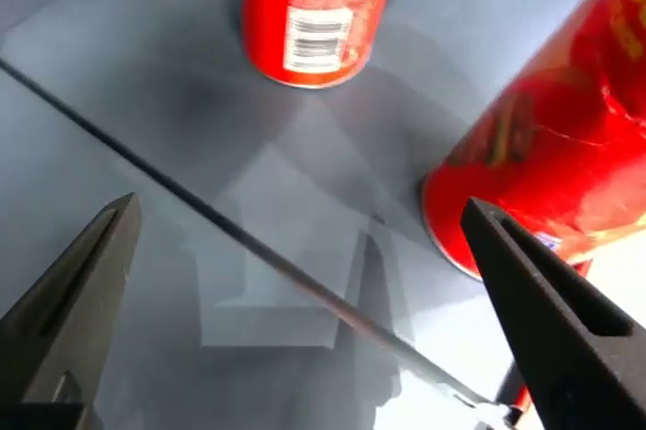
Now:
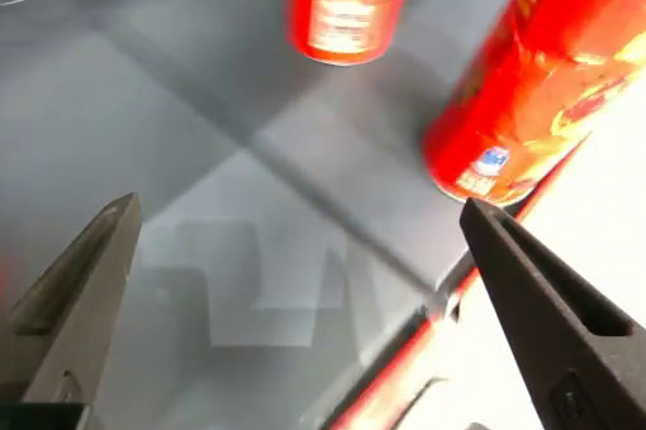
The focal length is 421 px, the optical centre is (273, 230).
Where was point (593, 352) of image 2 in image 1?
on the gripper
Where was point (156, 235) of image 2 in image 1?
hidden
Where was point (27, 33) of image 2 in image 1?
out of view
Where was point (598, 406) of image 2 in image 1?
on the gripper
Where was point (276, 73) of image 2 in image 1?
[221, 106]
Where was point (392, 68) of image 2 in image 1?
[372, 88]
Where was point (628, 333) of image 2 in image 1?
on the gripper
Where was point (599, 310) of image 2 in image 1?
on the gripper
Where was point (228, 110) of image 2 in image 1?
[160, 167]
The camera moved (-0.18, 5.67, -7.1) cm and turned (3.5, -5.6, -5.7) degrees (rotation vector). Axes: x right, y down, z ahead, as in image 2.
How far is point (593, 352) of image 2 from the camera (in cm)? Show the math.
Same point in image 1: it moves with the camera, so can't triangulate
Depth ≈ 7.5 cm
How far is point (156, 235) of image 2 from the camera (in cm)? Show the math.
Same point in image 1: hidden, so can't triangulate
Depth ≈ 23.2 cm
